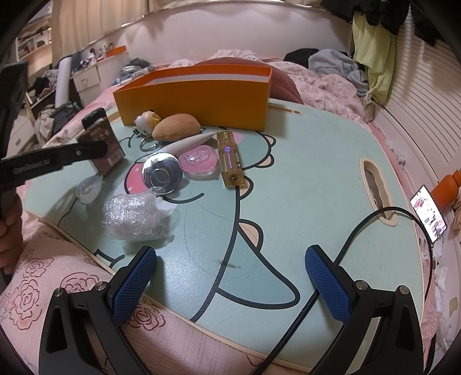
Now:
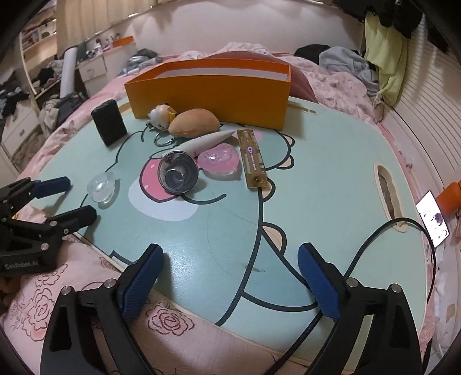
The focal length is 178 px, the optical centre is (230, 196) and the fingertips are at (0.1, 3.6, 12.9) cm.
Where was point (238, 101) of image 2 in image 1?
[219, 104]
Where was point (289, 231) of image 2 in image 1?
[267, 228]
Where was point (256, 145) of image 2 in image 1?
[234, 145]
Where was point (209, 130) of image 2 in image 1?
[189, 133]
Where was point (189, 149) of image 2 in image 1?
[171, 152]
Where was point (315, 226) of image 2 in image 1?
[295, 221]
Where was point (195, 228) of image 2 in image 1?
[173, 226]
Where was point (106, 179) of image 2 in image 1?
[94, 183]
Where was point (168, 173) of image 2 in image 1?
[152, 175]
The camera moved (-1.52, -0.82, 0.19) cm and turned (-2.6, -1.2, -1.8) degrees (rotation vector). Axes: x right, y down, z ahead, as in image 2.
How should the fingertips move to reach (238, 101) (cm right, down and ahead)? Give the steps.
Same point in image 1: (219, 104)
Lens distortion: too large to triangulate
Depth by eye: about 18.8 cm
Right of the camera: about 1.0 cm
Down from the camera: about -11.2 cm
Offset = (right, down, depth) - fingertips = (1.0, -11.2, 18.8) - (0.1, 3.6, 12.9) = (0.9, -14.8, 5.9) cm
Between the fingers? no
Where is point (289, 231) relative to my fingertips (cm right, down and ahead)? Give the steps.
Same point in image 1: (267, 228)
Lens distortion: too large to triangulate
Depth by eye: about 12.6 cm
Right of the camera: about 4.5 cm
Down from the camera: about 2.6 cm
Offset = (right, down, depth) - fingertips = (4.5, 2.6, 12.6) - (0.1, 3.6, 12.9) = (4.4, -1.0, -0.3) cm
Between the fingers? maybe
